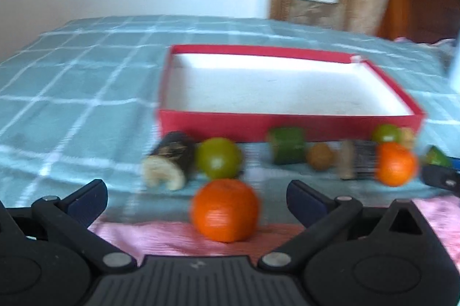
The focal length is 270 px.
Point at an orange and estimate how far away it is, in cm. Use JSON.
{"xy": [224, 211], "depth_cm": 14.6}
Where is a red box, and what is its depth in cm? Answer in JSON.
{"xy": [253, 126], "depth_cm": 23.6}
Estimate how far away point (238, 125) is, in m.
0.23
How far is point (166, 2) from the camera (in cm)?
89.5
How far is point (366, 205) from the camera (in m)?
0.18
